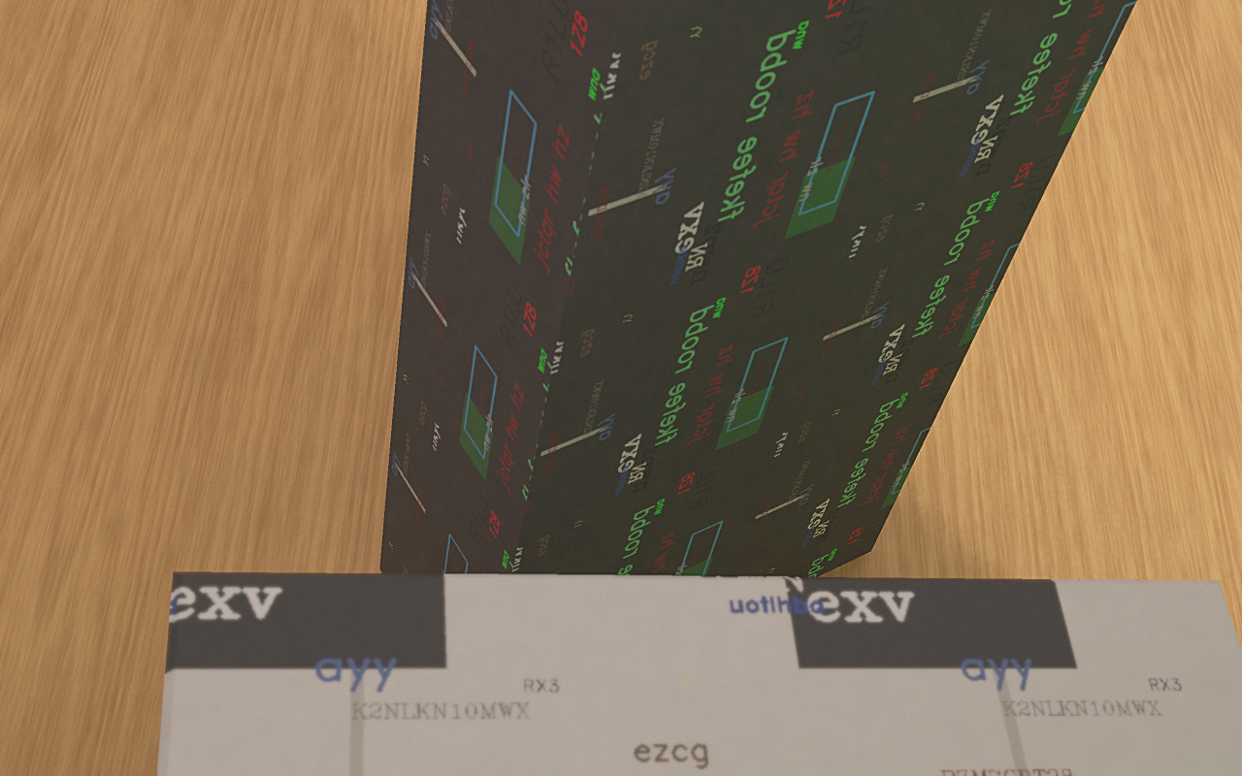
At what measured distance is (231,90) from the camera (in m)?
0.413

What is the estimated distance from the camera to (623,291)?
234 mm

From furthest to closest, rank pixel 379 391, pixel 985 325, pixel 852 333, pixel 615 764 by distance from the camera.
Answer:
pixel 985 325 > pixel 379 391 > pixel 852 333 > pixel 615 764

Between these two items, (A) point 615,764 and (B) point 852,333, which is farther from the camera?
(B) point 852,333

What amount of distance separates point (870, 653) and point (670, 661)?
0.017 metres

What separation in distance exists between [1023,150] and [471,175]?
8.3 cm

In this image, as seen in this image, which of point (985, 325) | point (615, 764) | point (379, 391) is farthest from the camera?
point (985, 325)

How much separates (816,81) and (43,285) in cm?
20.8

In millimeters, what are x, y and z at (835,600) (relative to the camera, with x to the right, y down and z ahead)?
(18, 18, 153)

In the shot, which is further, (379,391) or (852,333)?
(379,391)

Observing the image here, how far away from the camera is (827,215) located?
0.813 ft

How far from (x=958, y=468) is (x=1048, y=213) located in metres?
0.083

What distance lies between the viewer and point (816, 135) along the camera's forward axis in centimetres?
23.0

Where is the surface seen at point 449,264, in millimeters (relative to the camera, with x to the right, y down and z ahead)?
(-24, -18, 257)

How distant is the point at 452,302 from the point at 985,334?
0.577 feet

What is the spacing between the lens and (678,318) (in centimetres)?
24.7

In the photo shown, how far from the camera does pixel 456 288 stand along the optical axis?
10.17 inches

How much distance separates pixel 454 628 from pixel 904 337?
159 mm

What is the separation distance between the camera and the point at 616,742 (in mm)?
142

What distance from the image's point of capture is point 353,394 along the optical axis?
36.6cm

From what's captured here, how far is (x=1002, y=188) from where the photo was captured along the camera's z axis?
0.887 feet

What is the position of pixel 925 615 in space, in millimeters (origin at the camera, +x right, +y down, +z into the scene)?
(26, 19, 154)

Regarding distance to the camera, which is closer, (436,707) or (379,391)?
(436,707)
